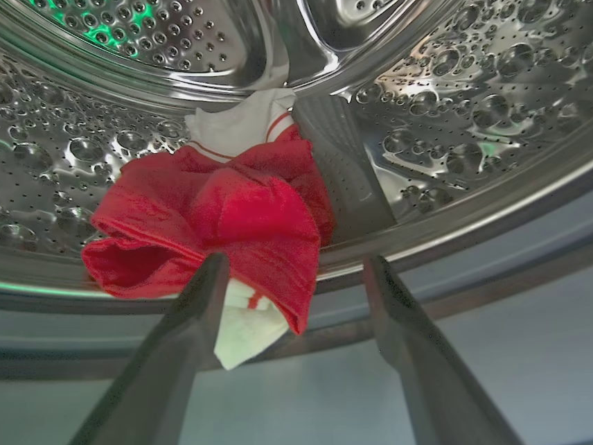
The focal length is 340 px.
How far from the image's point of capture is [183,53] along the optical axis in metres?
0.317

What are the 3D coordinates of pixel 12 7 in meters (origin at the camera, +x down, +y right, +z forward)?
(-0.175, -0.231, 0.258)

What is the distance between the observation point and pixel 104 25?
0.287m

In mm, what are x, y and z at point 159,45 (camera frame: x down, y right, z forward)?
(-165, -127, 308)

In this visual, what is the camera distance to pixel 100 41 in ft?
0.973

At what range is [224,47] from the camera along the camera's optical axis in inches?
12.42

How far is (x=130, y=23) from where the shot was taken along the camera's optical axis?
289 mm

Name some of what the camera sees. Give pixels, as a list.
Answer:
- red-and-white garment [219,220]

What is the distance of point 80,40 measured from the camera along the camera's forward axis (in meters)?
0.291

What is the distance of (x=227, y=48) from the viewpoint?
317mm

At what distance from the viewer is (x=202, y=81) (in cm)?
33.9
